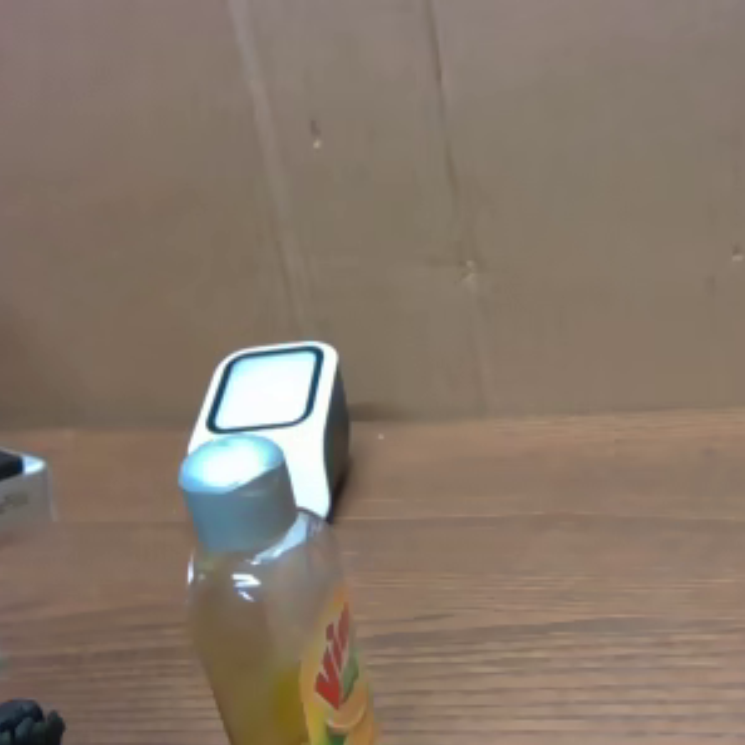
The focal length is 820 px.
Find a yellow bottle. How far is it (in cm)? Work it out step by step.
Pixel: (269, 598)
Opposite edges: (210, 686), (353, 648)
Apparent size = √((353 − 210)² + (686 − 648)²) = 148 px
Actual size ≈ 4.4 cm
Distance from the camera = focal length × actual size / apparent size = 820 × 4.4 / 148 = 24.4 cm
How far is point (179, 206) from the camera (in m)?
0.641
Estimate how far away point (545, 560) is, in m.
0.461
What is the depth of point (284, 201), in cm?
62.0
